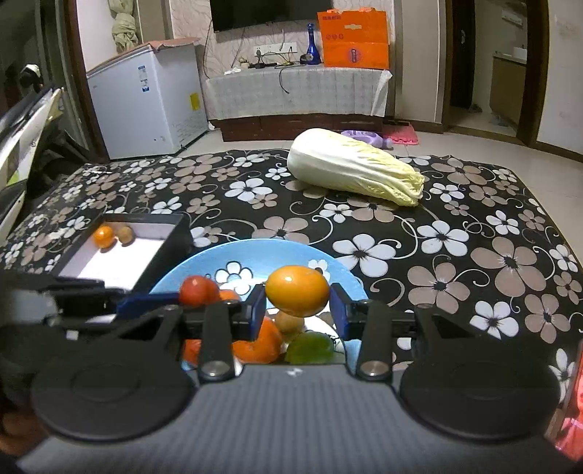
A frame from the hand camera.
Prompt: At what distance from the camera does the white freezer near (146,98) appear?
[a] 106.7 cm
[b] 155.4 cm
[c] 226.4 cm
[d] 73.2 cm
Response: b

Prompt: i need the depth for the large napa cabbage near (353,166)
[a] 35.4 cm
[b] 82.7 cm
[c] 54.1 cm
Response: a

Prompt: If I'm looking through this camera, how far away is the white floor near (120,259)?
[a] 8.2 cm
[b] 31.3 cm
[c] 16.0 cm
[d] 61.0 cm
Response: b

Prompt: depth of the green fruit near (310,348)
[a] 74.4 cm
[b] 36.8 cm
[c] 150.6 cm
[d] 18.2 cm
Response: d

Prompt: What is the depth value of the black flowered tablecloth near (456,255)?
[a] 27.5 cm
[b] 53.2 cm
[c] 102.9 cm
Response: a

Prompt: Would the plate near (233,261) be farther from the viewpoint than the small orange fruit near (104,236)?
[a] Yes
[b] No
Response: b

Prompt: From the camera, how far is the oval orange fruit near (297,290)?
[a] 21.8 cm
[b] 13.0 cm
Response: b

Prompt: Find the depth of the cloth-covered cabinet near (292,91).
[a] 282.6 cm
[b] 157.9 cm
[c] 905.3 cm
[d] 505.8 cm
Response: b

